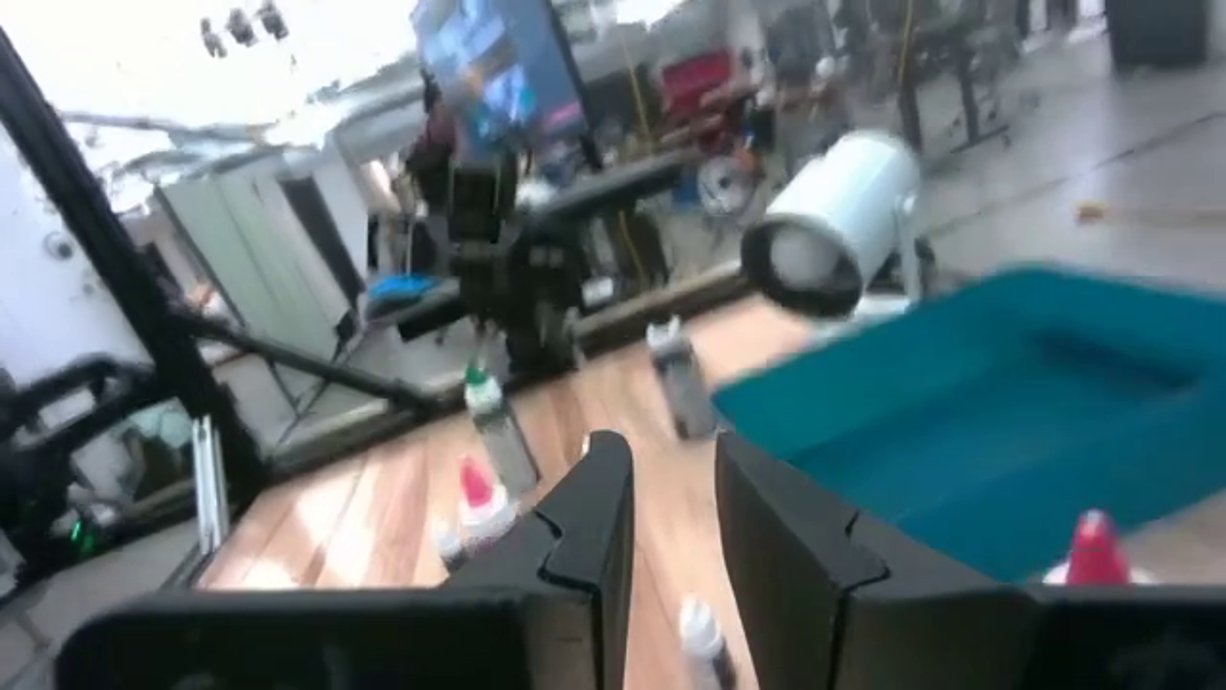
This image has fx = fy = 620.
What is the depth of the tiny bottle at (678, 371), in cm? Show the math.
True size ≈ 9.6 cm
Edges: (663, 325), (701, 437)
Size in the image = √((701 − 663)² + (437 − 325)²) = 118 px
Depth = focal length × true size ÷ size in the image = 620 × 9.6 ÷ 118 = 50.4 cm
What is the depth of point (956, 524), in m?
0.260
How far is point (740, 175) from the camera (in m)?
4.793
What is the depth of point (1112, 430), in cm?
26.2
